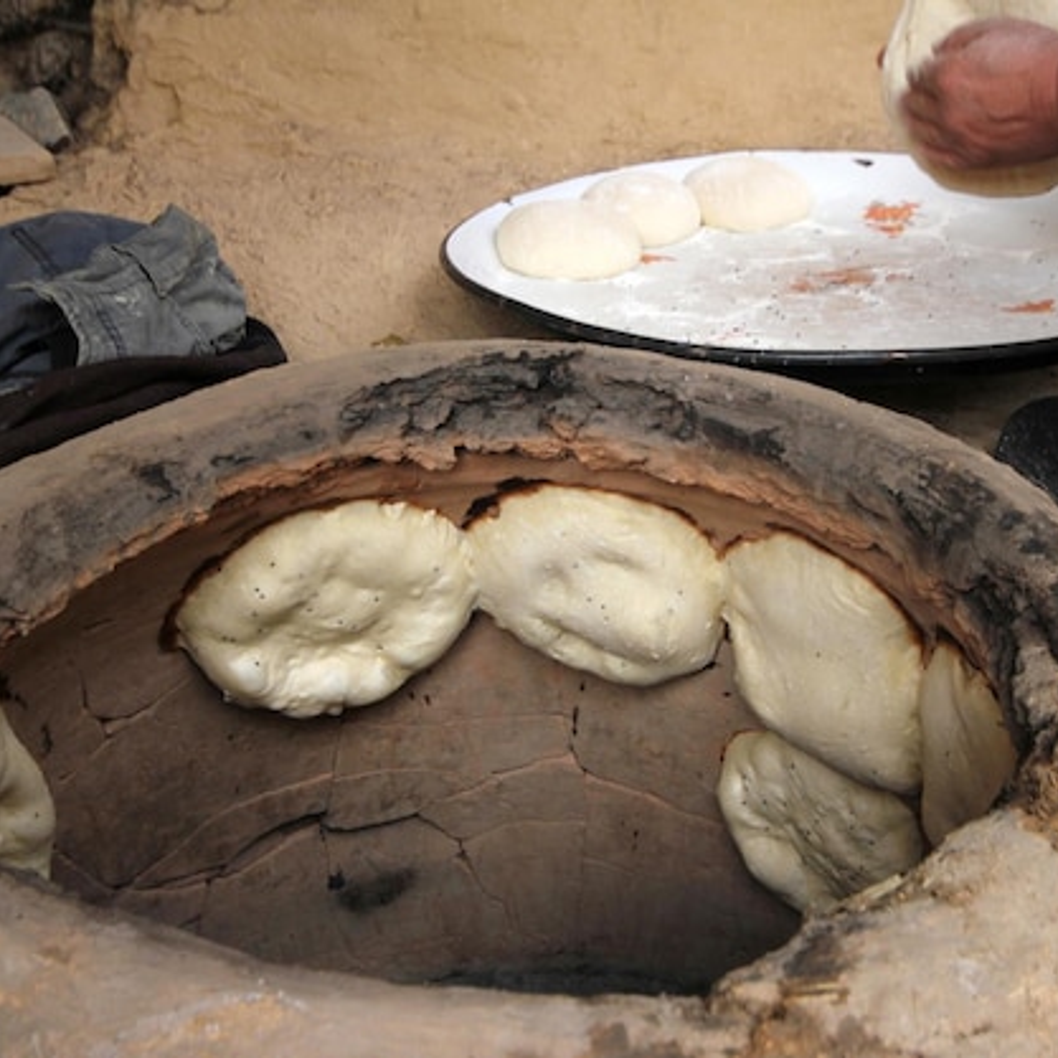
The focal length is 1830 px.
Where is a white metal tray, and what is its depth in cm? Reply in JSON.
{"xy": [876, 275], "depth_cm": 146.1}
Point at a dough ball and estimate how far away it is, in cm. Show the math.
Position in the image: (331, 607)
Edges: (189, 653), (470, 561)
Apparent size = √((470 - 189)² + (653 - 561)²) = 296 px
Real size ≈ 16.0 cm
Depth = focal length · real size / apparent size = 1830 · 16.0 / 296 = 98.9 cm
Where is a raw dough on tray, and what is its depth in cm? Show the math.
Position in the image: (567, 239)
Edges: (496, 237), (640, 244)
Apparent size = √((640 - 496)² + (244 - 237)²) = 144 px
Real size ≈ 11.2 cm
Depth = focal length · real size / apparent size = 1830 · 11.2 / 144 = 142.3 cm
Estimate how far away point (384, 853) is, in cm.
110.4
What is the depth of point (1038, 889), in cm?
74.4
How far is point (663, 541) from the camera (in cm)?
98.2
